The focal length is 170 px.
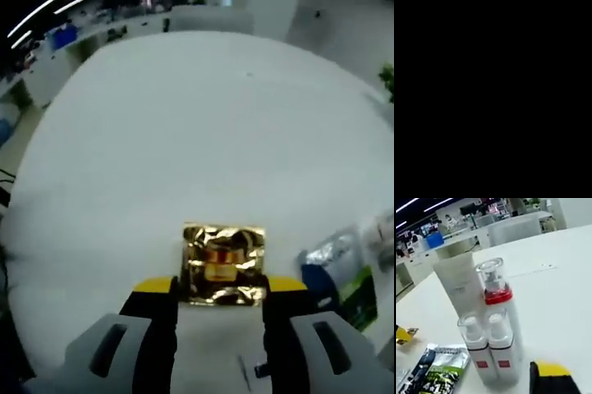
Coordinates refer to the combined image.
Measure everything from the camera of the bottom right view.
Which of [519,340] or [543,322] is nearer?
[519,340]

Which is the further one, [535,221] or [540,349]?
[535,221]

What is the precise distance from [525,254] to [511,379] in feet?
2.076

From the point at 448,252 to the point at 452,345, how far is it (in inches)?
112.71

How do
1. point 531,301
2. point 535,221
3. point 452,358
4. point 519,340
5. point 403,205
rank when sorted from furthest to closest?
point 403,205
point 535,221
point 531,301
point 452,358
point 519,340

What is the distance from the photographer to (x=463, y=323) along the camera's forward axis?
19.4 cm

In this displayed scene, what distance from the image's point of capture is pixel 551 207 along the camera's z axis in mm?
3370

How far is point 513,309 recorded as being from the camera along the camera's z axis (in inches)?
8.65

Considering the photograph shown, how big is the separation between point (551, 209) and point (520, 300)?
3.805 metres

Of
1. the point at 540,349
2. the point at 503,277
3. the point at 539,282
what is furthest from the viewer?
the point at 539,282

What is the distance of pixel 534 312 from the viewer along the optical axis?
1.213 ft

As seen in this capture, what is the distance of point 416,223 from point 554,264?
17.062ft

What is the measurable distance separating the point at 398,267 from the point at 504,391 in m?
3.925

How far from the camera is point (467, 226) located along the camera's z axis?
180.97 inches

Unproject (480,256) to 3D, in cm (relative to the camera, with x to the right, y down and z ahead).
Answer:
(-7.9, -23.8, 99.4)

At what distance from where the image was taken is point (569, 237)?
2.627ft

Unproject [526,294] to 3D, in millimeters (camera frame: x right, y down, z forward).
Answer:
(90, -5, 448)

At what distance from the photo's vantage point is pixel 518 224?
1.164 m

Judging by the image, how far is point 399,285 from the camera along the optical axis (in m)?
3.411

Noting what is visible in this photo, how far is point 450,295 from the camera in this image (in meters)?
0.230

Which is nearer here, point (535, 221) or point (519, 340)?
point (519, 340)

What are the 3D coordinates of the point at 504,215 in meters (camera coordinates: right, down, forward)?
(0.411, -2.173, 4.224)

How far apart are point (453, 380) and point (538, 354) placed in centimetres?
14.9
